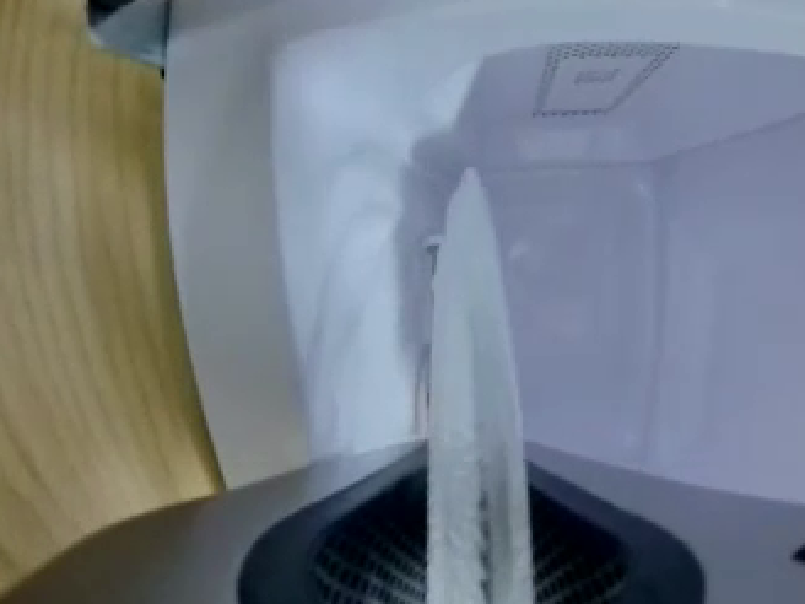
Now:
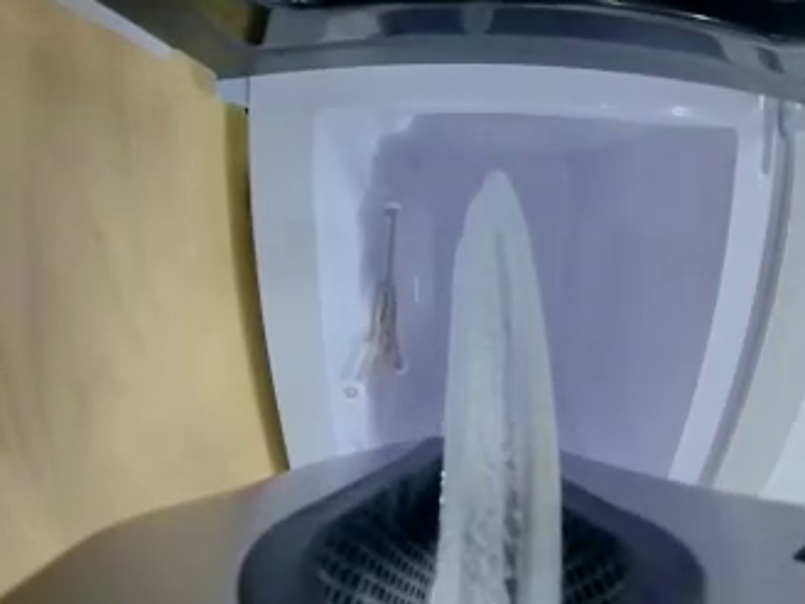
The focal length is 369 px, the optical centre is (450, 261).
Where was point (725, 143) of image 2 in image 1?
out of view
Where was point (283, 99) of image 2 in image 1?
[221, 40]
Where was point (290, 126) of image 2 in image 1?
[233, 89]
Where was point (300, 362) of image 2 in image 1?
hidden
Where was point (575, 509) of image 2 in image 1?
on the gripper
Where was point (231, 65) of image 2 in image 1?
out of view
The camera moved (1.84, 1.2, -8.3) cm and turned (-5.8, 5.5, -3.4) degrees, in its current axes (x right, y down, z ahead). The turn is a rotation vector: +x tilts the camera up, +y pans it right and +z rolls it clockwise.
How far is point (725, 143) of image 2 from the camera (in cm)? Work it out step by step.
Same point in image 1: out of view, so can't triangulate
Depth by eye: about 14.0 cm
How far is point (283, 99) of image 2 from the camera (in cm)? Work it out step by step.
Same point in image 1: (221, 40)
Lens distortion: too large to triangulate
Depth by eye: about 13.5 cm
